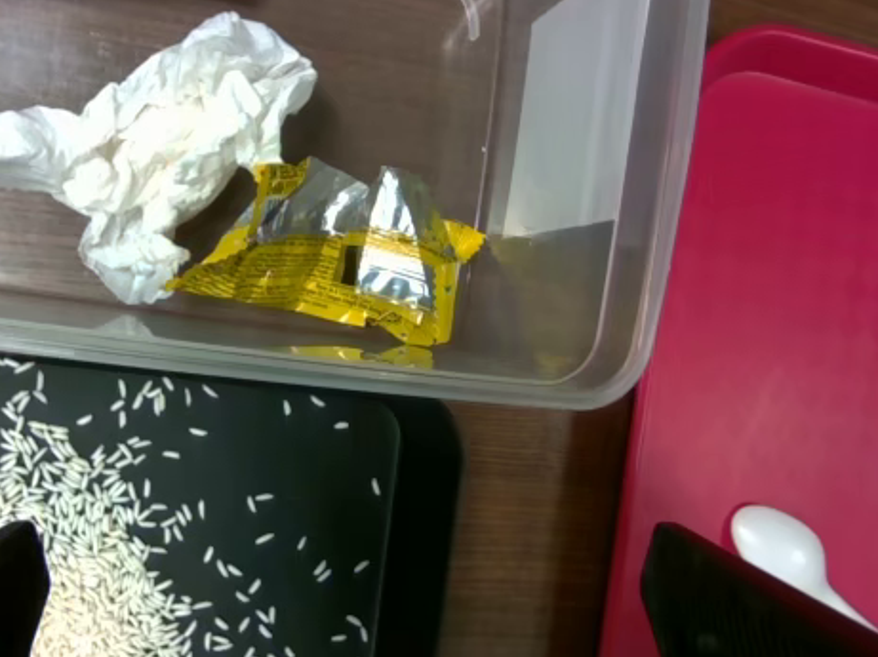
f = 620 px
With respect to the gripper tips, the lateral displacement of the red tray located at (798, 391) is 0.206 metres right.
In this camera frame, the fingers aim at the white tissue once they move up.
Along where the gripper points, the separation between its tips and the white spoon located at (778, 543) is 0.132 metres.
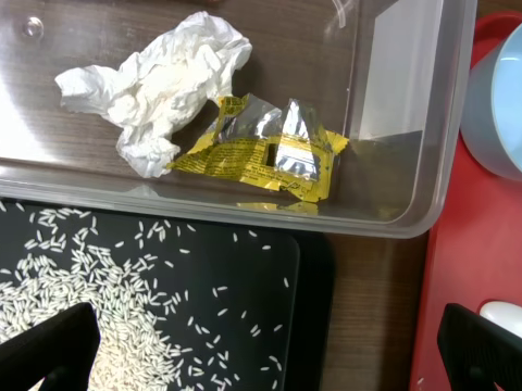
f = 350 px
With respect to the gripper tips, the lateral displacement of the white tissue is 0.067 metres left.
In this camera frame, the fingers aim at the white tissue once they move up.
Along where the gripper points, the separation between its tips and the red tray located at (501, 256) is 0.156 metres.
